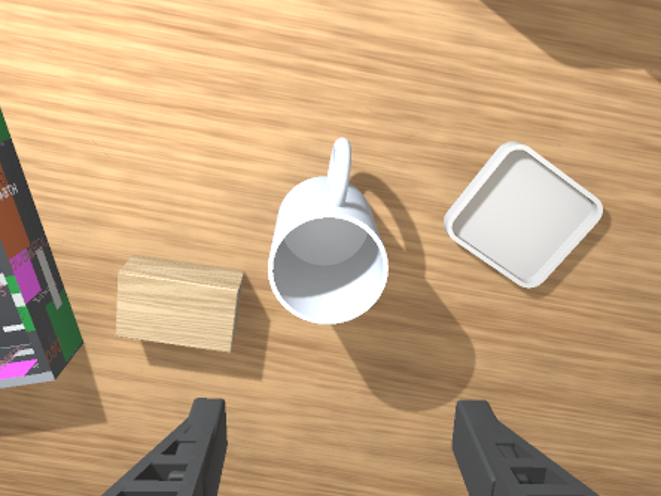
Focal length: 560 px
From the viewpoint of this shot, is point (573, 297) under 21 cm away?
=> No.
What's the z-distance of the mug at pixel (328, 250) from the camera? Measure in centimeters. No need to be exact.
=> 43 cm.
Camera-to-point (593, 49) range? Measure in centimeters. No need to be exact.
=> 39 cm.
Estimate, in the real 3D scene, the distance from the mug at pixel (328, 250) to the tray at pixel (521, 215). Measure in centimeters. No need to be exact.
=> 15 cm.
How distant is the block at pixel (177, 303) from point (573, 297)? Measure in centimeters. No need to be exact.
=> 31 cm.
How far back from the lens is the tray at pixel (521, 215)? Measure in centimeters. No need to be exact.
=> 43 cm.
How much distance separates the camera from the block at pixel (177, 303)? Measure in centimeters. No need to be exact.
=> 41 cm.
